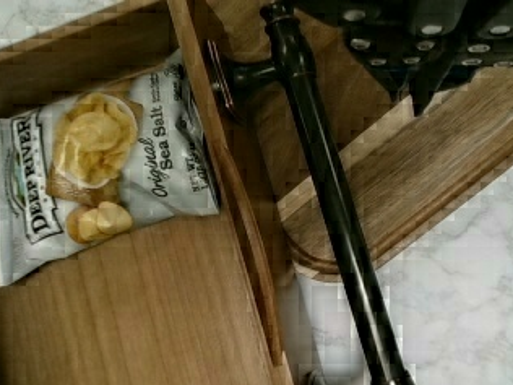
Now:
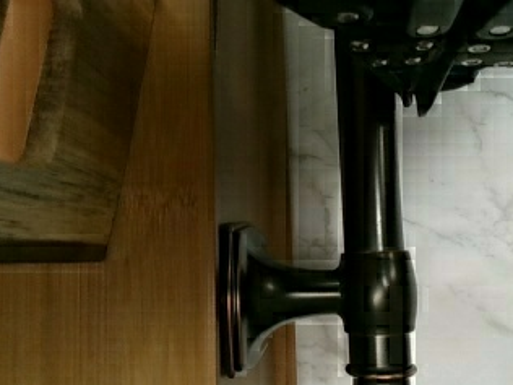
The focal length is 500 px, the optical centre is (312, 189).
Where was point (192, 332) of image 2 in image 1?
out of view
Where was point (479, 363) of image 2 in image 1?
out of view
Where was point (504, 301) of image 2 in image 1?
out of view
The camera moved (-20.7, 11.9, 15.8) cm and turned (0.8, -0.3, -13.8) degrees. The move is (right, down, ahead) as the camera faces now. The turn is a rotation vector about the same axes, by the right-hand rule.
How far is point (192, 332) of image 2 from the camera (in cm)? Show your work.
In image 1: out of view, so can't triangulate
Estimated depth: about 14.3 cm
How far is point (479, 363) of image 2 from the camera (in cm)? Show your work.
In image 1: out of view, so can't triangulate
Estimated depth: about 24.6 cm
